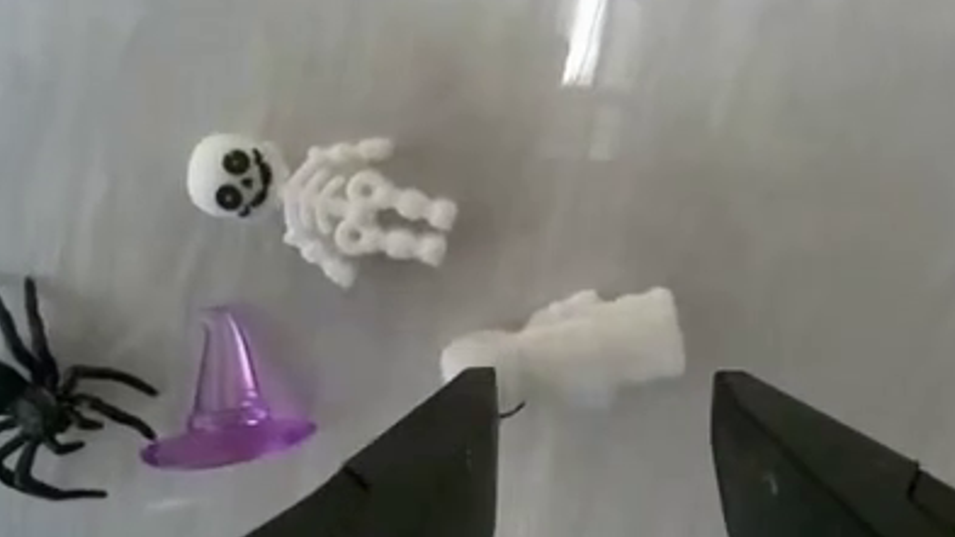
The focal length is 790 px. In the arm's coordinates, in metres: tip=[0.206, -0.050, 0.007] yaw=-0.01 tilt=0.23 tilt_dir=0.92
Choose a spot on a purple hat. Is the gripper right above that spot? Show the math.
Purple hat: pixel (227, 394)
Where the gripper would land: (600, 393)
Offset right in the image ~ -0.054 m
Offset up in the image ~ 0.000 m
Image right, in the arm's axes = (cos(yaw), sin(yaw)) = (cos(-0.01), sin(-0.01)) = (1.000, -0.010)
Image up, in the arm's axes = (-sin(yaw), cos(yaw)) = (0.010, 1.000)
Move = offset right * image right + offset up * image up = -0.054 * (1.000, -0.010) + 0.000 * (0.010, 1.000) = (-0.054, 0.001) m
Target = tip + move = (0.206, -0.050) + (-0.054, 0.001) = (0.152, -0.049) m
Distance to move = sqrt((-0.054)**2 + 0.001**2) = 0.054 m
Lined up (within 0.02 m)? 0.054 >= 0.02, so no
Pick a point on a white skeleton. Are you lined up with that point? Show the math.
White skeleton: pixel (329, 207)
Where the gripper would land: (600, 393)
Offset right in the image ~ -0.037 m
Offset up in the image ~ 0.028 m
Image right, in the arm's axes = (cos(yaw), sin(yaw)) = (cos(-0.01), sin(-0.01)) = (1.000, -0.010)
Image up, in the arm's axes = (-sin(yaw), cos(yaw)) = (0.010, 1.000)
Move = offset right * image right + offset up * image up = -0.037 * (1.000, -0.010) + 0.028 * (0.010, 1.000) = (-0.037, 0.028) m
Target = tip + move = (0.206, -0.050) + (-0.037, 0.028) = (0.169, -0.022) m
Distance to move = sqrt((-0.037)**2 + 0.028**2) = 0.046 m
Lined up (within 0.02 m)? 0.046 >= 0.02, so no
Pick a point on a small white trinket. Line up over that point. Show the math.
Small white trinket: pixel (569, 348)
Where the gripper would land: (600, 393)
Offset right in the image ~ -0.005 m
Offset up in the image ~ 0.007 m
Image right, in the arm's axes = (cos(yaw), sin(yaw)) = (cos(-0.01), sin(-0.01)) = (1.000, -0.010)
Image up, in the arm's axes = (-sin(yaw), cos(yaw)) = (0.010, 1.000)
Move = offset right * image right + offset up * image up = -0.005 * (1.000, -0.010) + 0.007 * (0.010, 1.000) = (-0.005, 0.007) m
Target = tip + move = (0.206, -0.050) + (-0.005, 0.007) = (0.201, -0.043) m
Distance to move = sqrt((-0.005)**2 + 0.007**2) = 0.009 m
Lined up to begin with (within 0.02 m)? 0.009 < 0.02, so yes
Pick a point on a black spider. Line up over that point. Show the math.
Black spider: pixel (20, 407)
Where the gripper would land: (600, 393)
Offset right in the image ~ -0.082 m
Offset up in the image ~ 0.000 m
Image right, in the arm's axes = (cos(yaw), sin(yaw)) = (cos(-0.01), sin(-0.01)) = (1.000, -0.010)
Image up, in the arm's axes = (-sin(yaw), cos(yaw)) = (0.010, 1.000)
Move = offset right * image right + offset up * image up = -0.082 * (1.000, -0.010) + 0.000 * (0.010, 1.000) = (-0.082, 0.001) m
Target = tip + move = (0.206, -0.050) + (-0.082, 0.001) = (0.124, -0.049) m
Distance to move = sqrt((-0.082)**2 + 0.001**2) = 0.082 m
Lined up to begin with (within 0.02 m)? 0.082 >= 0.02, so no
